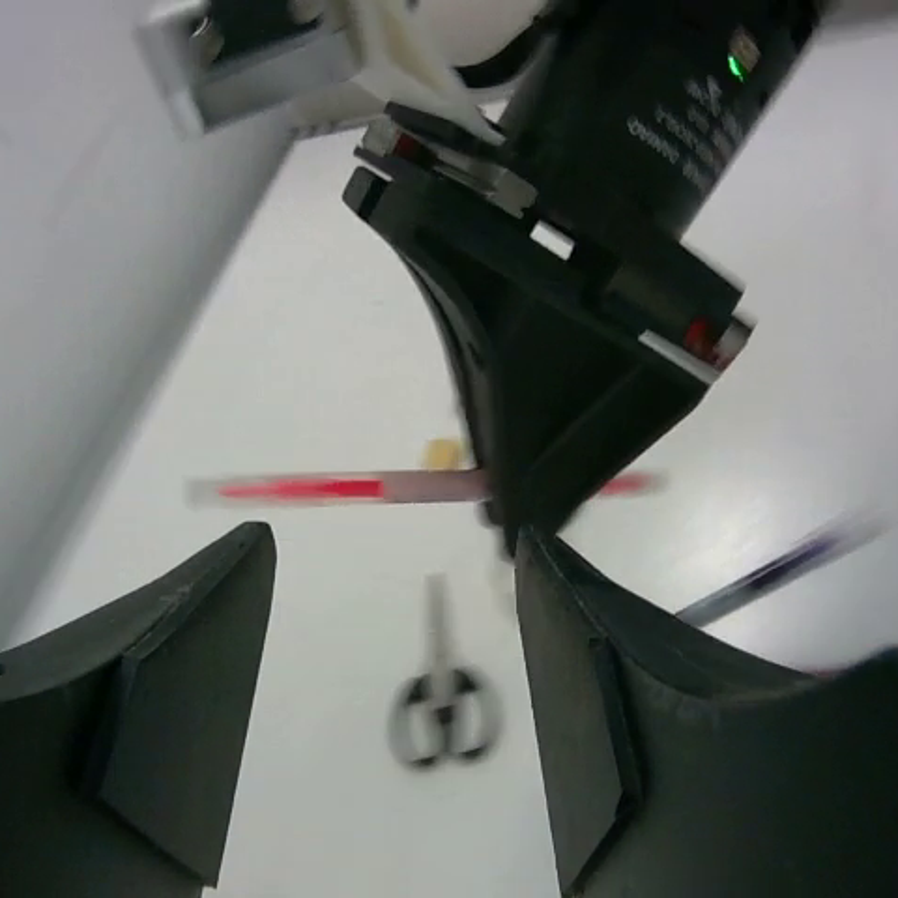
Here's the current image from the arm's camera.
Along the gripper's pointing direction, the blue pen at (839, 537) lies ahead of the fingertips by 5.0 in.
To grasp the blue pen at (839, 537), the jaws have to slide right.
